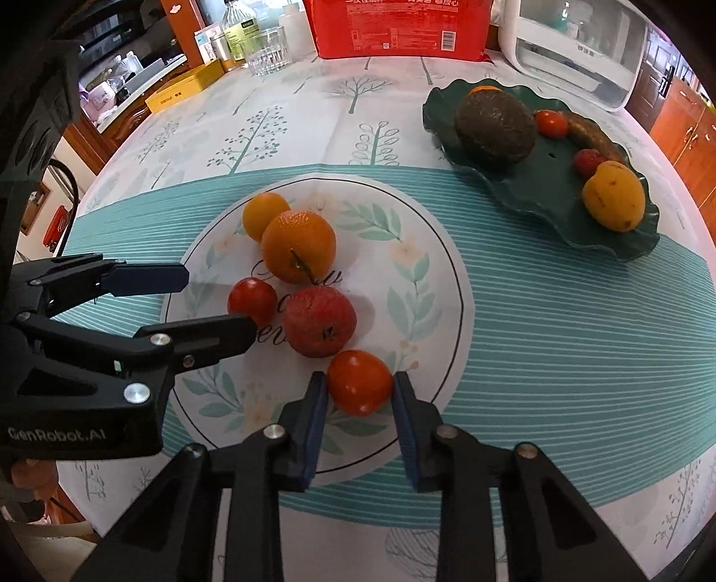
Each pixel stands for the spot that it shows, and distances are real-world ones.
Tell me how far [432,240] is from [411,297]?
41 mm

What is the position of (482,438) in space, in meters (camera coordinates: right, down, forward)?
(0.061, 0.065, 0.115)

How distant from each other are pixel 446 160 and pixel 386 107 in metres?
0.11

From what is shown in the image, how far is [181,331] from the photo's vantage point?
3.30 inches

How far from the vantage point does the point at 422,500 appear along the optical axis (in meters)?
0.11

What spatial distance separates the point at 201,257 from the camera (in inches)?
6.88

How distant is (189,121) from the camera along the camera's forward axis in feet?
0.96

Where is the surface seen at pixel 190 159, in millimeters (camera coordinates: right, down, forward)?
(-192, -170, 235)

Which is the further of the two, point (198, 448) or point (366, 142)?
point (366, 142)

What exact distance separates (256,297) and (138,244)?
0.591ft

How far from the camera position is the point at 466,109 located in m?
0.14

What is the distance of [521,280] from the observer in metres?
0.14

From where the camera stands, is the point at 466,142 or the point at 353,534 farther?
the point at 466,142

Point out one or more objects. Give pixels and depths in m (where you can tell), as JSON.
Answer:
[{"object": "reddish fruit", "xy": [320, 327], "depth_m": 0.118}, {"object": "dark green leaf-shaped tray", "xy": [528, 188], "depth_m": 0.160}, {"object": "red package", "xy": [398, 27]}, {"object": "avocado", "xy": [494, 127], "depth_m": 0.130}, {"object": "white appliance", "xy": [577, 45]}, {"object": "kitchen table", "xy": [559, 323], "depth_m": 0.129}]

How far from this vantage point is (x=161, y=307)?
164 millimetres

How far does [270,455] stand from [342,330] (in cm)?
6.6

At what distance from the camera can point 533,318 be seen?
132mm
